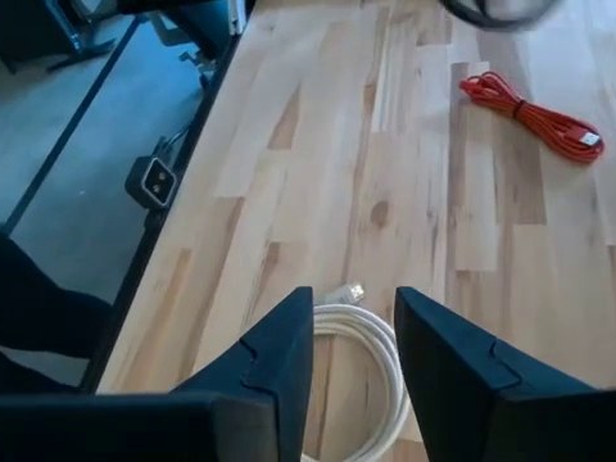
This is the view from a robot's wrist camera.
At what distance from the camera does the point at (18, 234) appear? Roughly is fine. approx. 191cm
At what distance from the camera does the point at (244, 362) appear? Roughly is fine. approx. 7cm
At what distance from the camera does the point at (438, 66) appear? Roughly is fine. approx. 51cm
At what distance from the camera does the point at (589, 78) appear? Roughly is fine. approx. 44cm
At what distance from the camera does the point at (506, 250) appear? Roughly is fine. approx. 37cm
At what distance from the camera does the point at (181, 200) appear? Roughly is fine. approx. 51cm
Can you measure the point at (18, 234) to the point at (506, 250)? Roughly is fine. approx. 215cm
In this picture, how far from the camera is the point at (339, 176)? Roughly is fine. approx. 46cm
